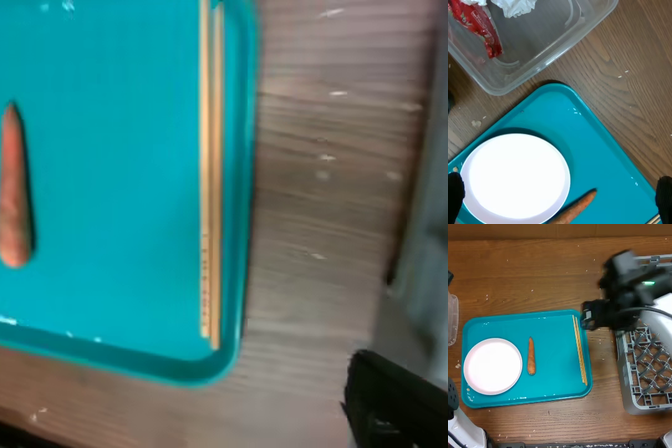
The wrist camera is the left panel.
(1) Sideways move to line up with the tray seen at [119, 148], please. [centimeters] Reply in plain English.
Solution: Relative to the jaws, the side-to-side position of the tray seen at [119, 148] is 3.5 cm left.
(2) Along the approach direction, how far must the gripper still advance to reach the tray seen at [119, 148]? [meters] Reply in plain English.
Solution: The along-axis distance from the fingertips to the tray seen at [119, 148] works out to 0.224 m.
